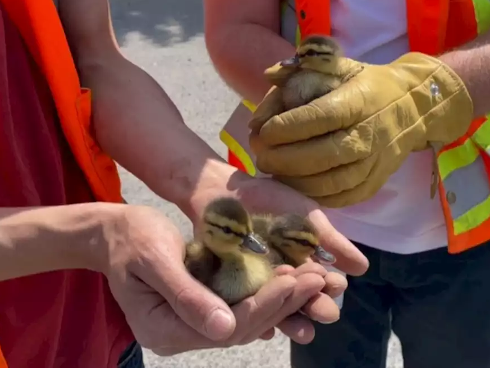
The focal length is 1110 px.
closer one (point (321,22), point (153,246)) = point (153,246)
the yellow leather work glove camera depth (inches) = 36.7
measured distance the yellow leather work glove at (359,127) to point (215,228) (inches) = 6.2
